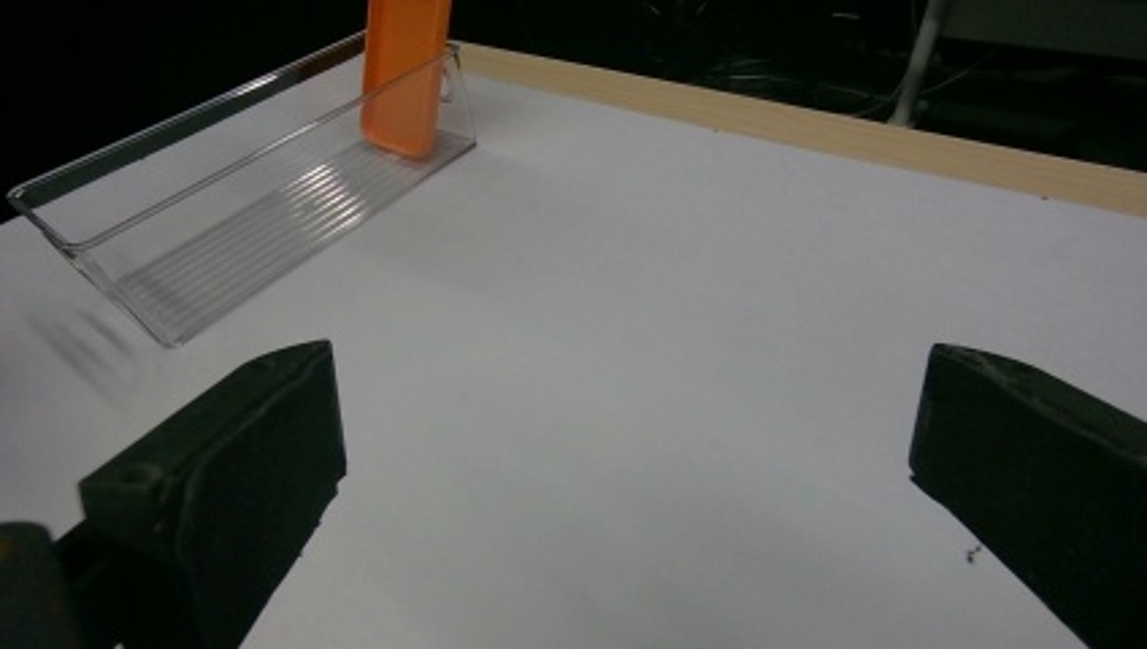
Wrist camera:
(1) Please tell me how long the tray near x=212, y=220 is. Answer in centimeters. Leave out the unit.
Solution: 25.2
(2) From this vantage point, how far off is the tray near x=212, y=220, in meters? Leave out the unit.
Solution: 0.407
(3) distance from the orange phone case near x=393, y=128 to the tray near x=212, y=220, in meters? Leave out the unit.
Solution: 0.141
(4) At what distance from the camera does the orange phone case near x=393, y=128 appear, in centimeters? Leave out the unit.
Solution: 41.8
